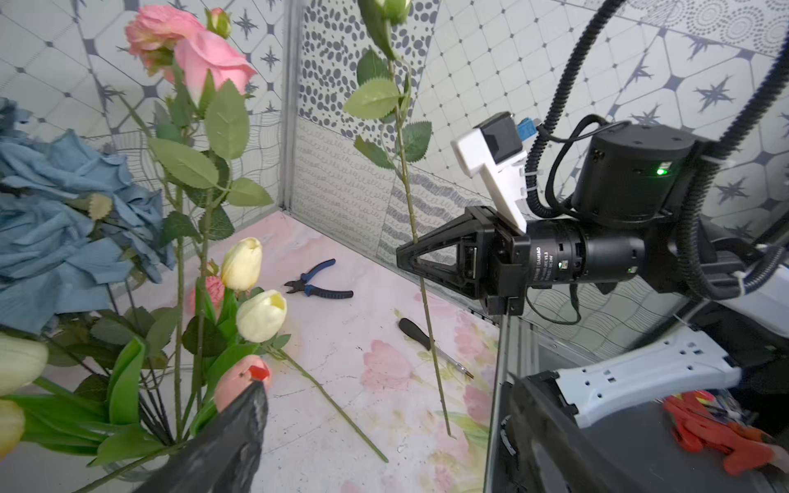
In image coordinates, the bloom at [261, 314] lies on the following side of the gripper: left.
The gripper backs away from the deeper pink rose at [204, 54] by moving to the right.
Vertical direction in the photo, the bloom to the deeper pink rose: up.
